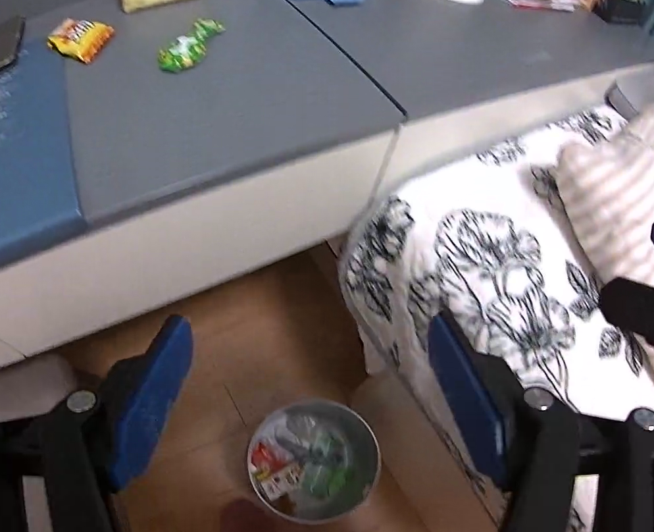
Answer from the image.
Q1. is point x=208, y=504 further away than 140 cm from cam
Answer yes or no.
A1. no

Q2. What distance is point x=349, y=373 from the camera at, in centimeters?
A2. Judging by eye, point x=349, y=373 is 99.5 cm from the camera.

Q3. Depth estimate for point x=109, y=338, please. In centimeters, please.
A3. The photo places point x=109, y=338 at a depth of 92.3 cm.

